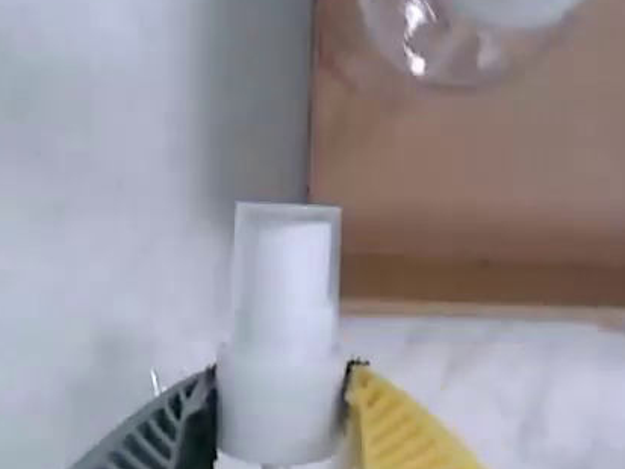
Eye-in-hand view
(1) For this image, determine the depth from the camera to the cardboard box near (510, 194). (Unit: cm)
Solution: Approximately 23.5 cm.
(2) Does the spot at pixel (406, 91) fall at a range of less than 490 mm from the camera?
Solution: yes
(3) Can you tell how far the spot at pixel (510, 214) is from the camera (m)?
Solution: Estimated at 0.236 m.
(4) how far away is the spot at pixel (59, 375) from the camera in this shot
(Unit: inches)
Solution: It's roughly 9.1 in from the lens.
